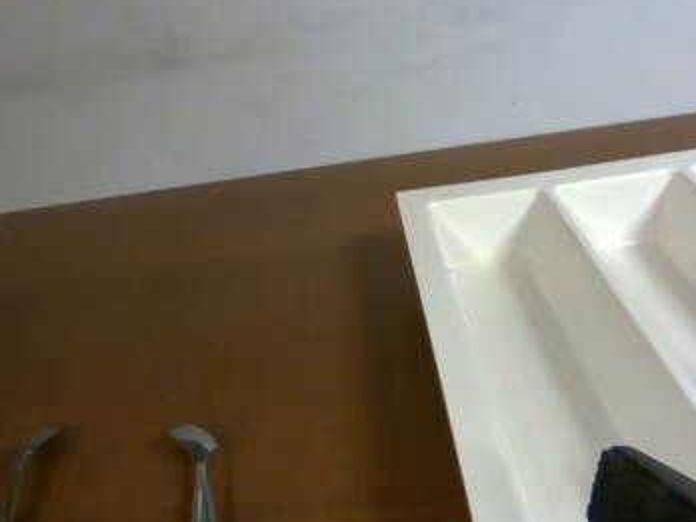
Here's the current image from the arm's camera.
- Given the gripper's current pointing direction, how far ahead of the fingertips is the thin metal utensil at (197,441)?
- Something like 185mm.
- Left of the end effector or right of it, where's the thin metal utensil at (197,441)?
- Easy: left.
